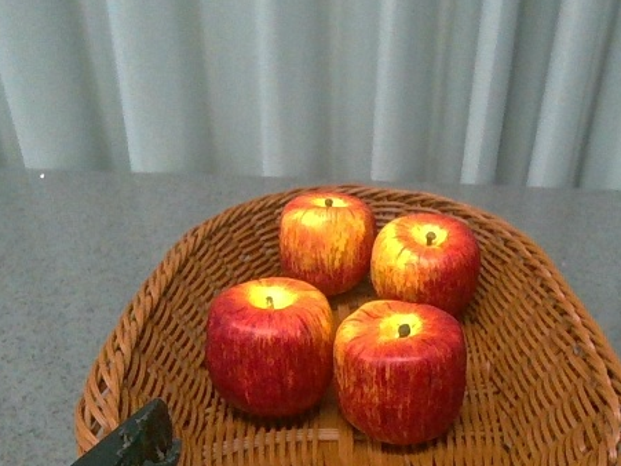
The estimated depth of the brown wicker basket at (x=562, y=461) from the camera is 235 millimeters.
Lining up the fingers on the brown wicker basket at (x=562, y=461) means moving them 86 millimeters to the right and 112 millimeters down.
